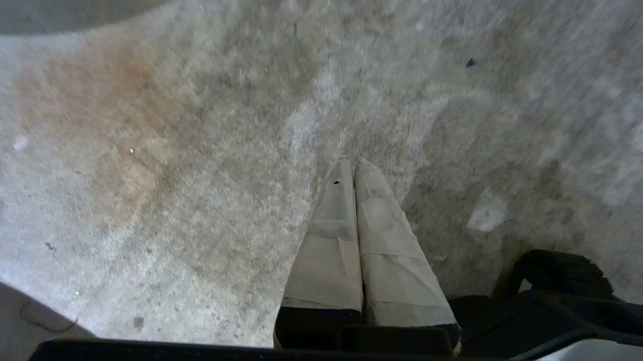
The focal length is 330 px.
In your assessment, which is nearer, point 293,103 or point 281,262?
point 293,103

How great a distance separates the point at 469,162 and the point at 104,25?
0.563m

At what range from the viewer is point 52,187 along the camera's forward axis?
517 millimetres

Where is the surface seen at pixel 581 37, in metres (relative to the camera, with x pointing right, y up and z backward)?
(0.357, 0.197, -0.454)

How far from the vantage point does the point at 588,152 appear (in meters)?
0.484

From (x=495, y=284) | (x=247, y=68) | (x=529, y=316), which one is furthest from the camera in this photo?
(x=495, y=284)

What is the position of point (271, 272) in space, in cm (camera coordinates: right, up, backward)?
(-8.2, -15.1, -53.3)

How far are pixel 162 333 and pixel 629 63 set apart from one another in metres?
0.829

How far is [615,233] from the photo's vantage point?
0.507 metres

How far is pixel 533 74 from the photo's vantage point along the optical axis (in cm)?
46.5

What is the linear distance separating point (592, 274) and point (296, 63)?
47.9 cm

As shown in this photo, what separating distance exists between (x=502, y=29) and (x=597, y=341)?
0.388 m

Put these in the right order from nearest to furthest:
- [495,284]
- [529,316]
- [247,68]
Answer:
[529,316] < [247,68] < [495,284]

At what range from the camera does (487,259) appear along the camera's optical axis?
0.521 metres

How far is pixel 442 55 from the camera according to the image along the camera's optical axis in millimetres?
463

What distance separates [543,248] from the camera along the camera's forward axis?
51.5 centimetres

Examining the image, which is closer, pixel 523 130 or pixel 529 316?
pixel 529 316

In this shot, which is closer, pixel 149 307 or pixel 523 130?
pixel 523 130

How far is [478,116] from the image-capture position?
47.8 cm

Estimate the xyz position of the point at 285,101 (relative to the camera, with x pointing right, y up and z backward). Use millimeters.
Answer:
(-53, 115, -480)

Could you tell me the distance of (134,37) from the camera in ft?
1.539

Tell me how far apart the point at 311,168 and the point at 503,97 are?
0.295 metres

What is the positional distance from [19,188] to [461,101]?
0.693m
